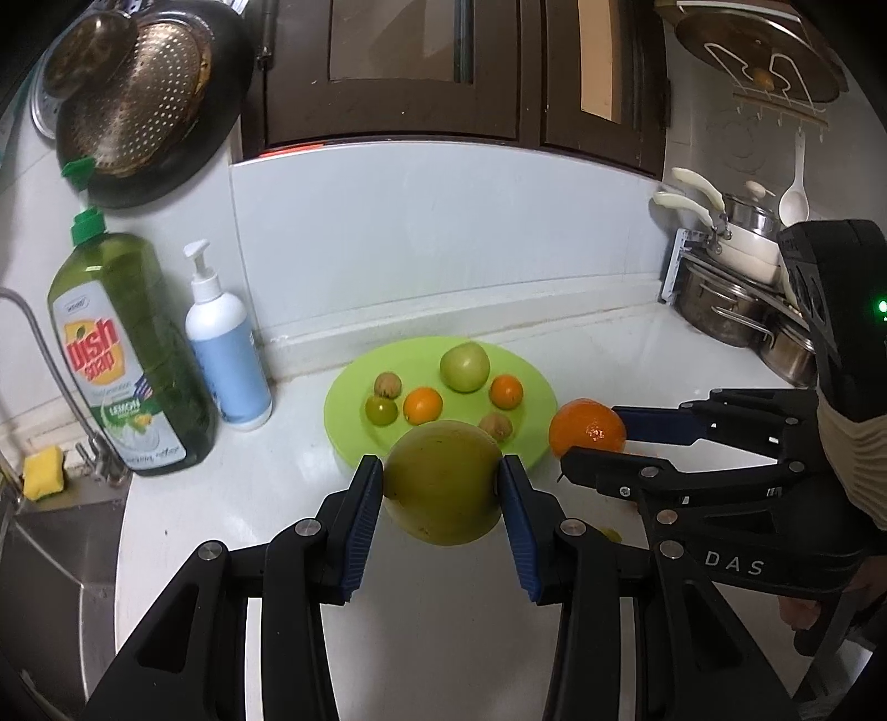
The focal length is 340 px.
i need the depth for the white-and-blue pump bottle located at (228, 350)

24.6 centimetres.

Guess how far the green plate located at (355, 383) is from the lens.

33.7 centimetres.

Tell me how far it is between the large yellow-green citrus fruit located at (444, 484) and the white-and-blue pump bottle located at (228, 350).

23.6 centimetres.

What's the grasp width for the large yellow-green citrus fruit located at (444, 484)?

3.7 centimetres.

Give me the range from the camera to the large yellow-green citrus fruit located at (444, 484).

10.2 centimetres.

